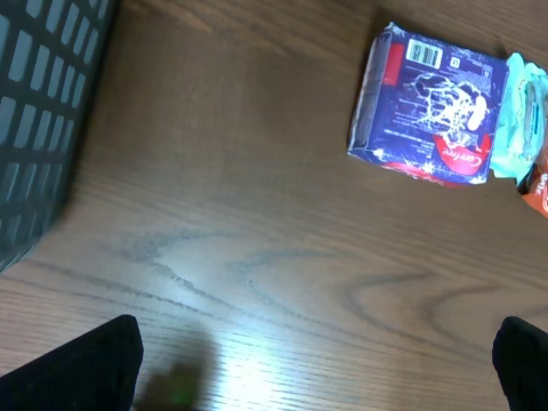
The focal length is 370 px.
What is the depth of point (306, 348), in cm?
38.7
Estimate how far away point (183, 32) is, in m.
0.345
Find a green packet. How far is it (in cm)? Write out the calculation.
Position in the image: (523, 113)
Edges: (513, 177), (532, 62)
Size in the image = sqrt((532 - 513)^2 + (177 - 62)^2) = 117 px
Real size: about 11.9 cm
Depth = focal length * real size / size in the image = 370 * 11.9 / 117 = 37.6 cm
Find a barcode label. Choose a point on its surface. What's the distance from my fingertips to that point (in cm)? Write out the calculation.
Where the fingertips would meet: pixel (312, 337), depth: about 9.5 cm
Barcode label: pixel (424, 53), depth: about 32.8 cm
Forward = object depth - fingertip depth = 32.8 - 9.5 = 23.3 cm
Right of the fingertips: about 9.6 cm
Down from the fingertips: about -17.0 cm
Straight-line distance = sqrt(forward^2 + right^2 + down^2) = sqrt(23.3^2 + 9.6^2 + (-17.0)^2) = 30.4 cm
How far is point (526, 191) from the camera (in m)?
0.411
